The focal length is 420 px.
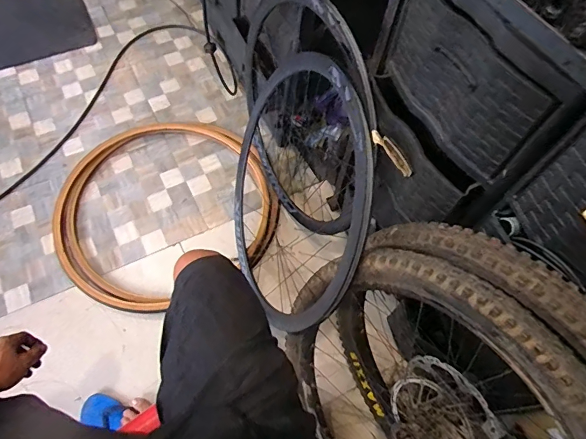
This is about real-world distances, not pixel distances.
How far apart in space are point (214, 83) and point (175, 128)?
0.243 metres

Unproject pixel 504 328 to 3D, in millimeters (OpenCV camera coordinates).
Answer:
(283, 147, 568)

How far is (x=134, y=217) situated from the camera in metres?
1.294

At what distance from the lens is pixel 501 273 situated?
595 millimetres

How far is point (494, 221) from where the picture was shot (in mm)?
672

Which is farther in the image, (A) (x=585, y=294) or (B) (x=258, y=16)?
(B) (x=258, y=16)

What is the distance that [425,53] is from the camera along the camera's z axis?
68.6cm

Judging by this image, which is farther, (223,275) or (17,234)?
(17,234)

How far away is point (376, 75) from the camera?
0.840 metres

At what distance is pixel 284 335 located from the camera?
3.284ft

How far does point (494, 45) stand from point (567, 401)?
1.519ft

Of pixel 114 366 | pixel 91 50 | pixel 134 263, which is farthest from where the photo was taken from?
pixel 91 50

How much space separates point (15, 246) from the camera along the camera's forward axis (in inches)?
47.76

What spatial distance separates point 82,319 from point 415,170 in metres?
0.955

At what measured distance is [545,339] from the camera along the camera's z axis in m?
0.554

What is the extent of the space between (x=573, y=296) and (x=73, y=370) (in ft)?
3.623

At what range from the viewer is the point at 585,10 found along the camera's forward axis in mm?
486

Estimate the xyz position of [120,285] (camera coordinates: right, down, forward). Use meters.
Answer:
(-0.498, 0.191, 1.197)

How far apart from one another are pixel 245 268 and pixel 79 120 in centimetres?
81.6

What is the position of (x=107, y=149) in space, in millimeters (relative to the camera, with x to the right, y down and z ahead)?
(-620, -233, 1385)

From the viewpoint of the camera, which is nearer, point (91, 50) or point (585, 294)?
point (585, 294)

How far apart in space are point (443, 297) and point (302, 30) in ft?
2.519

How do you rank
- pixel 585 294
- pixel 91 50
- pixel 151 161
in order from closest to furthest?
pixel 585 294, pixel 151 161, pixel 91 50
